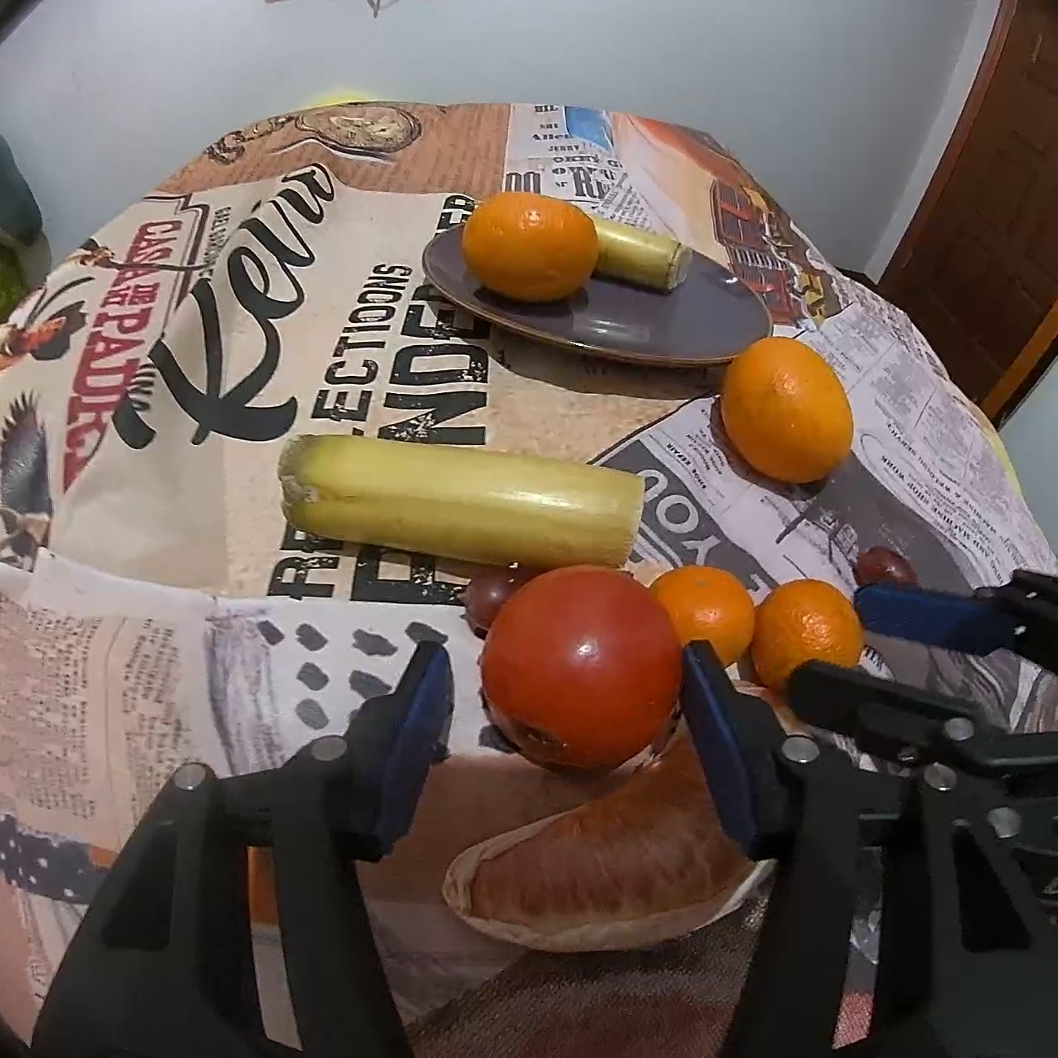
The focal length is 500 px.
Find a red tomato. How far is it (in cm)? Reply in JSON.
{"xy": [579, 660], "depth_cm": 9.9}
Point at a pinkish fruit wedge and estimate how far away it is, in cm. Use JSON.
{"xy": [607, 863], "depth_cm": 9.3}
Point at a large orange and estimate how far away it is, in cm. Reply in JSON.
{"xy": [785, 406], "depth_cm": 17.2}
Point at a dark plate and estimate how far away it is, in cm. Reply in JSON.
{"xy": [647, 325], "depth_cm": 24.7}
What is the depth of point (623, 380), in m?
0.214
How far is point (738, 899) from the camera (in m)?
0.090
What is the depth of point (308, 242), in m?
0.245
